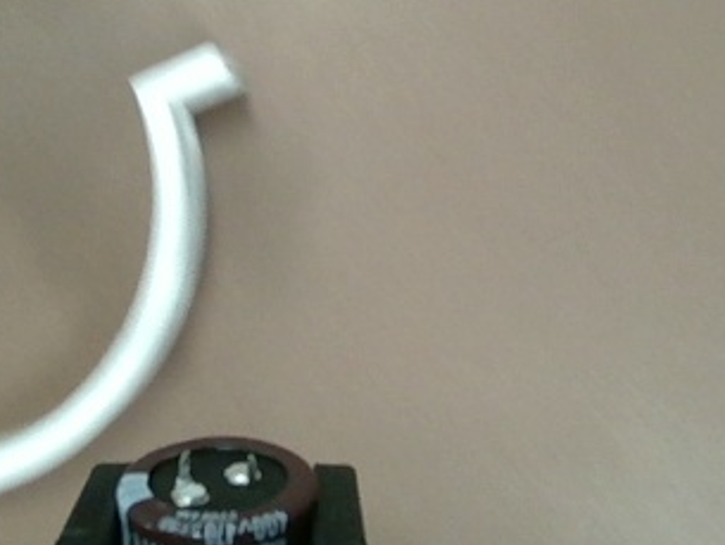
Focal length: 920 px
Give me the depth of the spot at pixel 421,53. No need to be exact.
265 millimeters
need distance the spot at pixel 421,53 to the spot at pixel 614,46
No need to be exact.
54 millimeters
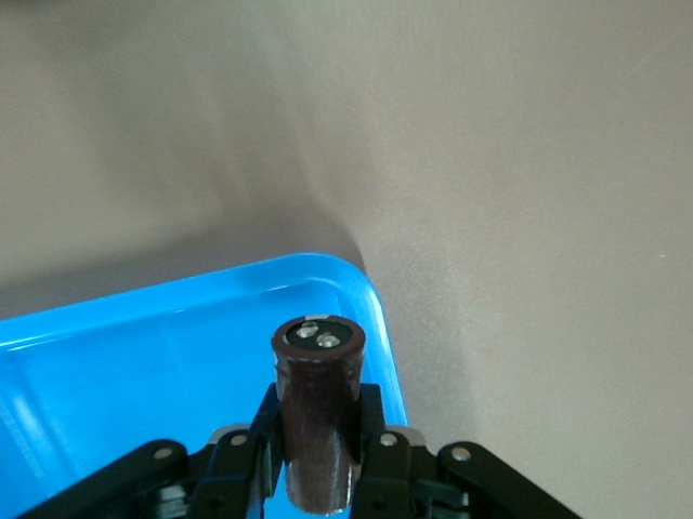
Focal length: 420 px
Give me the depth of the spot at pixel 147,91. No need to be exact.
204 millimeters
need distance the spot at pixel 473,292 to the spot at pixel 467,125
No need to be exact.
91 millimeters
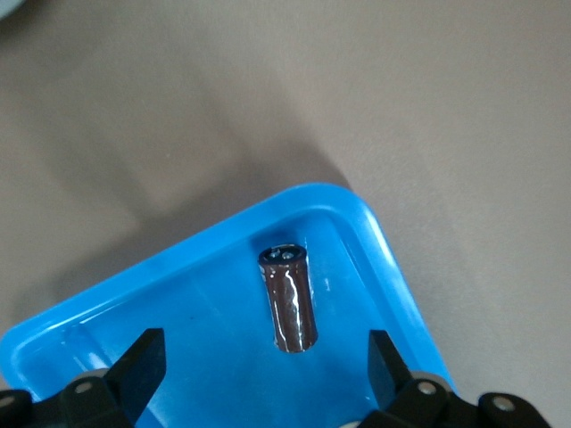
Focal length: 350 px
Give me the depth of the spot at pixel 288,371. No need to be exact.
252 millimeters
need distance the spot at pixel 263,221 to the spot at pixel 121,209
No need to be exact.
100 millimeters
